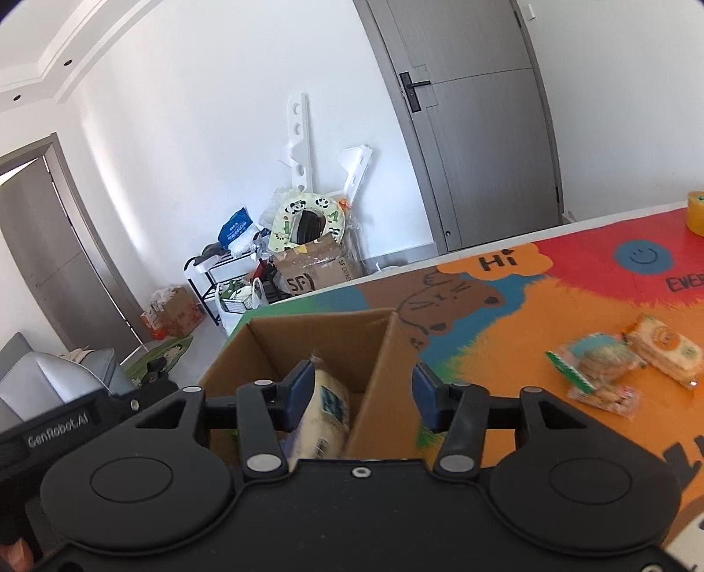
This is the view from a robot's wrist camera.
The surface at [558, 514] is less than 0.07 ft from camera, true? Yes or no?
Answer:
No.
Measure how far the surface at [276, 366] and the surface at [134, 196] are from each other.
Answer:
They're about 7.7 ft apart.
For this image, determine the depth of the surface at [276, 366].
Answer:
1.0 ft from the camera.
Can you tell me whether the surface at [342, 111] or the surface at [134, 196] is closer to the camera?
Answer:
Pretty sure it's the surface at [342, 111].
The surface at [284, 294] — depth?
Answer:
Approximately 6.7 ft.
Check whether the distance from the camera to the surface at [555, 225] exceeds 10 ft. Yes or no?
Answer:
No.
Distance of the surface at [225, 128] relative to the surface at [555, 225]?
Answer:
That's roughly 6.8 ft.
